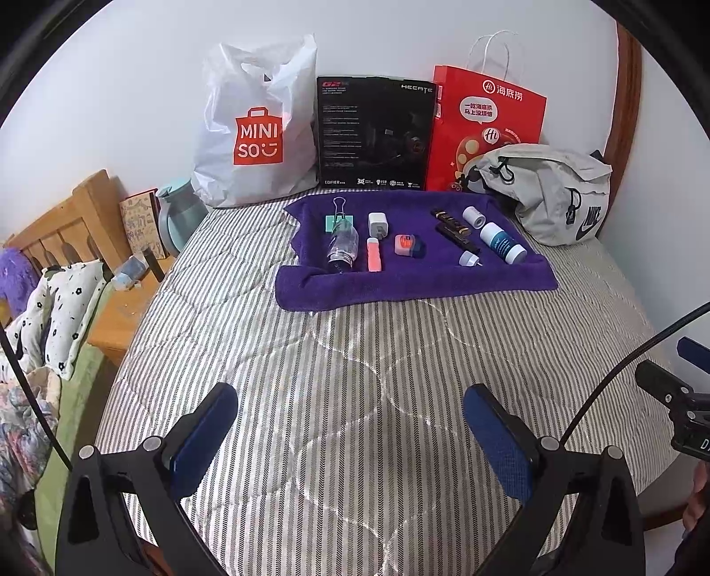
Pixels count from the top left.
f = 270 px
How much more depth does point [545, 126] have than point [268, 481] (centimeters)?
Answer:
23.5
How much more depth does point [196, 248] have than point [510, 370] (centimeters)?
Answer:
14.6
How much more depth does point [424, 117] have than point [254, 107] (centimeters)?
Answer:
5.8
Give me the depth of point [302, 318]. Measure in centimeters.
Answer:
30.4
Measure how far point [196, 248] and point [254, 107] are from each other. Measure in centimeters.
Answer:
25.6
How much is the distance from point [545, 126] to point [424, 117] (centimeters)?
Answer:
35.6
